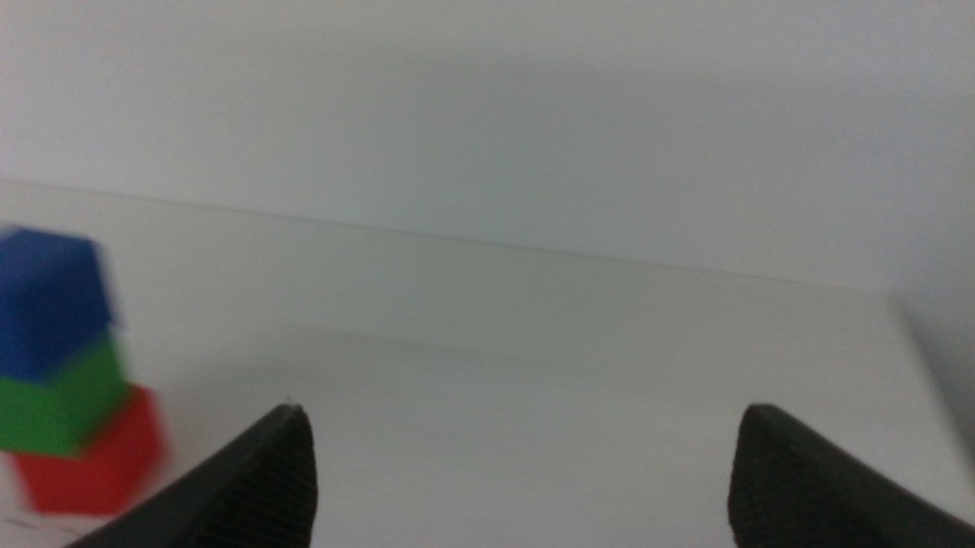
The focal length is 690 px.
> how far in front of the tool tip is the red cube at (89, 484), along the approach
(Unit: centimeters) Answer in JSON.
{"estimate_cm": 19.6}
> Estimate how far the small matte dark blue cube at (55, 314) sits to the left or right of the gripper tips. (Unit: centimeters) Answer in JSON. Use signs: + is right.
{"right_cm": -20.6}
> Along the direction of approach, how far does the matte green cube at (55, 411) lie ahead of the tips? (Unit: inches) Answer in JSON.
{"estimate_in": 7.3}
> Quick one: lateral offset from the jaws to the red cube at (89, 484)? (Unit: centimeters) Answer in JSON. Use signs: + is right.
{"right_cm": -21.3}
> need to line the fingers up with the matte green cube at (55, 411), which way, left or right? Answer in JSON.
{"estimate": "left"}
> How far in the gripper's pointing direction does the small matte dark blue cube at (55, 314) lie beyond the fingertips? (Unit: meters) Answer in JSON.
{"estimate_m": 0.191}
